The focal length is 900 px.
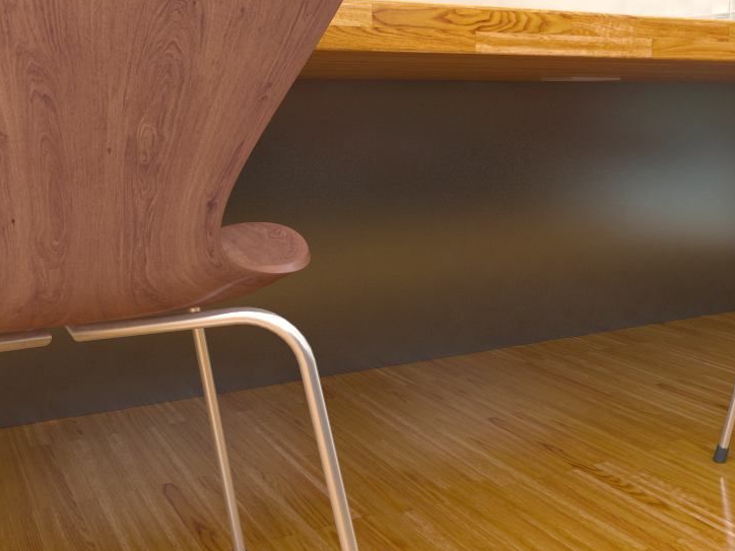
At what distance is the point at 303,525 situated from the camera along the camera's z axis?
111cm

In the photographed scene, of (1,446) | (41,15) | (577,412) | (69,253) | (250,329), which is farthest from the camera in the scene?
(250,329)

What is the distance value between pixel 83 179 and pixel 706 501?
93cm

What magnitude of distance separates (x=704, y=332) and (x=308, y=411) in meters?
0.99

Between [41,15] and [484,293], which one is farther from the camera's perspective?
[484,293]

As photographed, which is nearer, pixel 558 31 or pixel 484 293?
pixel 558 31

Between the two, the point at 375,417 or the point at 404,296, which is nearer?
the point at 375,417

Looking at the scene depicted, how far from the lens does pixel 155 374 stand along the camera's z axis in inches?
61.9

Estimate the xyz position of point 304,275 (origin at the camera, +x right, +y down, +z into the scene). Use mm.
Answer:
(-117, 0, 1669)

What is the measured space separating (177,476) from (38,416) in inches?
14.1

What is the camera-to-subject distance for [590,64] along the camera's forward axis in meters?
1.14

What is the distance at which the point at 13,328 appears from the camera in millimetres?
573

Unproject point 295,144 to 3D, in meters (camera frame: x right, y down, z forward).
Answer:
(-0.13, -0.24, 1.62)

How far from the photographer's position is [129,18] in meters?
0.52

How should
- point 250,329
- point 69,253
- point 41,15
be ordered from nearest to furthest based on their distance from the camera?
1. point 41,15
2. point 69,253
3. point 250,329

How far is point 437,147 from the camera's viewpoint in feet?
5.75

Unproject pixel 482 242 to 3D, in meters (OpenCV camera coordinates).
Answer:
(0.24, -0.07, 1.84)

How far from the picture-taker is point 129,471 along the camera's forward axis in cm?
129

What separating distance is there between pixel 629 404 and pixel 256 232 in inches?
37.6

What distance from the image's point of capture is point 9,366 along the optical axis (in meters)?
1.46

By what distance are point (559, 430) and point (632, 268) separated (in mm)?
739

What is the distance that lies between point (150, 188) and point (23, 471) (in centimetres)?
88

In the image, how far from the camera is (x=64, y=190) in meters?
0.54
